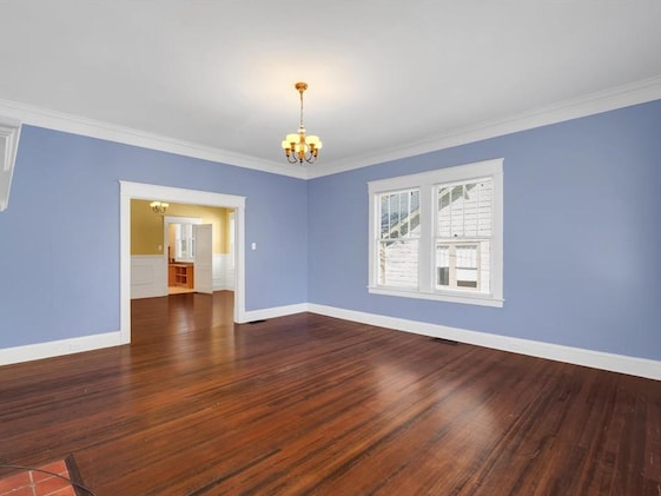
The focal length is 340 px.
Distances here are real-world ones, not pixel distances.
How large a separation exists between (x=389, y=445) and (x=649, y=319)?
3.02 metres

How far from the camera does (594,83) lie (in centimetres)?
343

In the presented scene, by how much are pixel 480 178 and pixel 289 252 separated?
3497 millimetres

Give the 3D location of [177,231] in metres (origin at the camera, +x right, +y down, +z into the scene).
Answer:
(-5.19, -0.56, 11.33)

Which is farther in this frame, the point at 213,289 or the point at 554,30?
the point at 213,289

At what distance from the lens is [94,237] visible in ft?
13.9

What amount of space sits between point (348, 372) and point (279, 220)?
3.52 m

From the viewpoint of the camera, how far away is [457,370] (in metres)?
3.65

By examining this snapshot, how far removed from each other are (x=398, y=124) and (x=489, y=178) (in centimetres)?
138

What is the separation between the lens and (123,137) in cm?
441

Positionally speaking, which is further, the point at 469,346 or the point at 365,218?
the point at 365,218

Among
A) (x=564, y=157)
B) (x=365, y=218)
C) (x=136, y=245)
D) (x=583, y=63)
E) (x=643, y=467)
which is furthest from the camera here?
(x=136, y=245)

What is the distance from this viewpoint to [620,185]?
3.61m

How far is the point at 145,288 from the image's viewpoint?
27.8ft

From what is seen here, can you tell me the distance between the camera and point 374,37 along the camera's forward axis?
2585 mm

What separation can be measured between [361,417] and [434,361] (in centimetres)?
161

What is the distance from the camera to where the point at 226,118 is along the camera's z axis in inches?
161

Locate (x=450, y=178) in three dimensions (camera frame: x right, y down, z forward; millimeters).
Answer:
(1659, -966, 4831)

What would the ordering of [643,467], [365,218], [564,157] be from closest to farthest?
[643,467] → [564,157] → [365,218]

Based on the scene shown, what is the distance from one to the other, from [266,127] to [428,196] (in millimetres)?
2489

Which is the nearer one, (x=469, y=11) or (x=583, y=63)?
(x=469, y=11)

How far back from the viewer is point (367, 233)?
5.86 metres

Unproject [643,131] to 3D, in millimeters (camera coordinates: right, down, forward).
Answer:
(3065, -1144, 3496)
